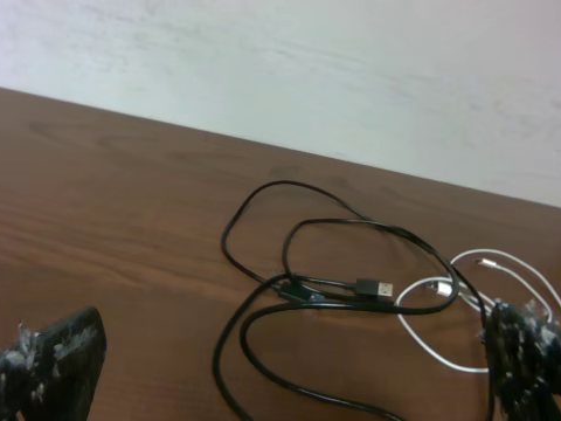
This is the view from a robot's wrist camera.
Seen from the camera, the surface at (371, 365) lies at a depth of 29 centimetres.
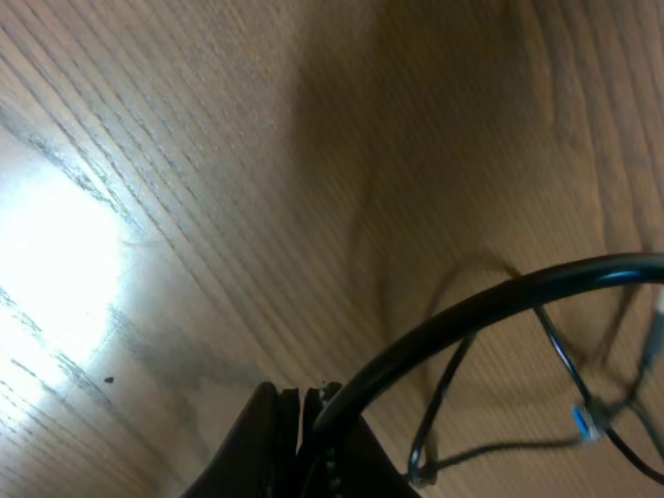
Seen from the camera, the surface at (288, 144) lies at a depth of 20 centimetres.
